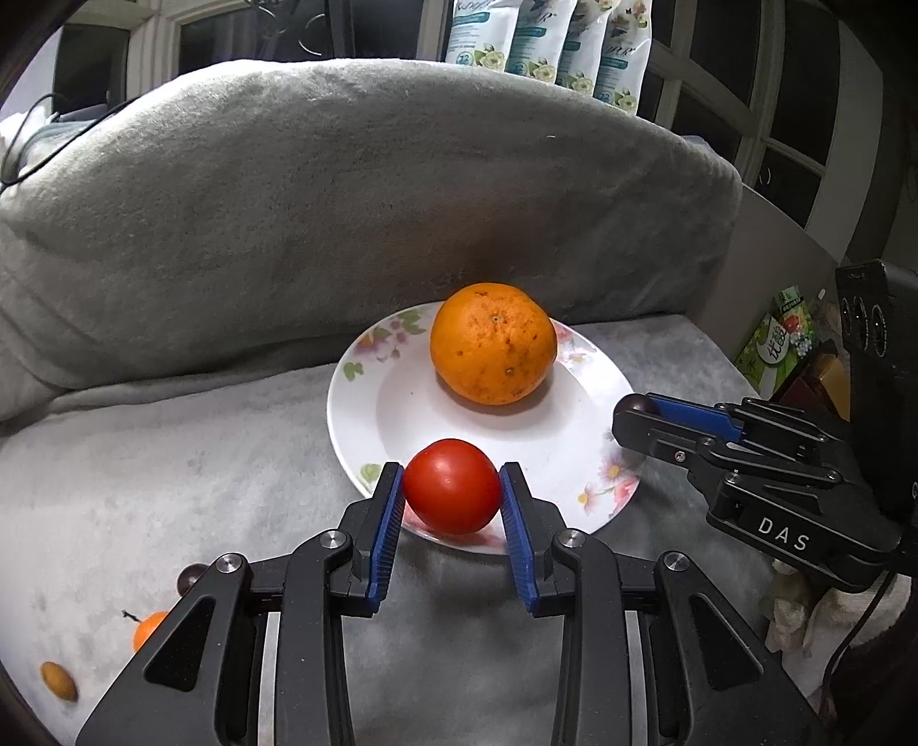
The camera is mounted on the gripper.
How much is the width of the tomato in inches? Use a full sentence.
Answer: From the image, the width of the tomato is estimated at 1.2 inches.
At what distance from the camera does the large orange appear in inches? Use a full sentence.
Answer: The large orange has a depth from the camera of 7.2 inches.
which one is more distant the tomato or the grey sofa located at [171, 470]
Use a full sentence.
Answer: Depth comparison of the tomato and the grey sofa: the farther is the grey sofa.
From this vantage point, how far off is the flowered plate in inches? Use a full sentence.
Answer: Judging by eye, the flowered plate is 7.4 inches from the camera.
What's the straight distance from the flowered plate located at [373, 414] over to the tomato located at [451, 485] in inches? Use a full sentence.
Answer: The distance from the flowered plate to the tomato is 3.7 inches.
